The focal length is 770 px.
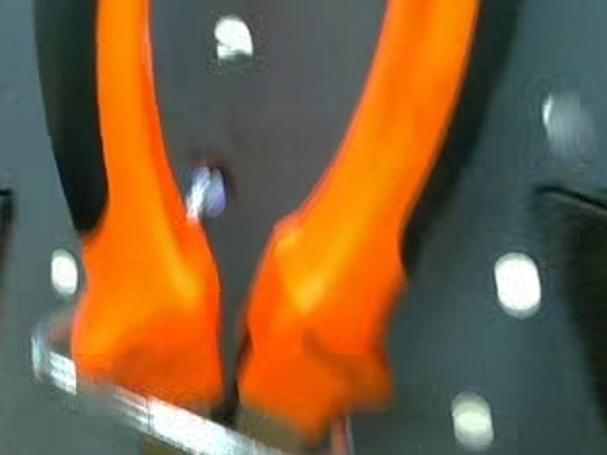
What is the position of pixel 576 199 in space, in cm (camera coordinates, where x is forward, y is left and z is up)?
(9.4, -3.1, 0.4)

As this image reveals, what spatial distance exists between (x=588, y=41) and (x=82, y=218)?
73 mm

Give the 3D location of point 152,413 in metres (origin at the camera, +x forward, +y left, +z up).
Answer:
(0.106, 0.021, -0.025)

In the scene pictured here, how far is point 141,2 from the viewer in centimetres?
8.2

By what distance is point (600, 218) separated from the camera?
3.60 inches

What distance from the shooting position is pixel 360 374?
10.5 centimetres

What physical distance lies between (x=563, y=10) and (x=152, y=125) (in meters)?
0.06

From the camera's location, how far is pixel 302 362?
0.335 ft

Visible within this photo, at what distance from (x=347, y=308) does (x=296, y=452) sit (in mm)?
26

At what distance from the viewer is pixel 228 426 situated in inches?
4.48

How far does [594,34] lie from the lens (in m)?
0.11

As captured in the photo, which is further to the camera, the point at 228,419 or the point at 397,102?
the point at 228,419

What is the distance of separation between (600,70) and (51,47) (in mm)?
75

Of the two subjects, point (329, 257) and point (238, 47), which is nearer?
point (329, 257)

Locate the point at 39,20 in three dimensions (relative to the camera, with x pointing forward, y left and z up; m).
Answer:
(0.081, 0.029, 0.023)

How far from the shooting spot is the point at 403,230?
3.80 inches

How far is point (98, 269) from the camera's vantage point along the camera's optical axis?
0.314 feet

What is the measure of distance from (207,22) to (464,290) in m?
0.06

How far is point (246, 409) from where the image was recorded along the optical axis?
4.32 inches

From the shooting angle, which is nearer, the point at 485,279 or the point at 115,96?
the point at 115,96
